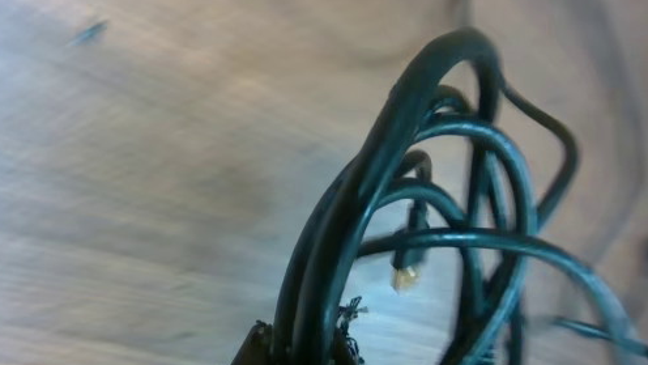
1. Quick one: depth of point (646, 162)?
Close to 420 millimeters.
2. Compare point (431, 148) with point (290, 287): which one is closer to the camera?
Point (290, 287) is the nearer one.
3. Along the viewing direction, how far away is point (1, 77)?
I'd say 151 millimeters.
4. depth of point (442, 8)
Looks like 264 millimeters.
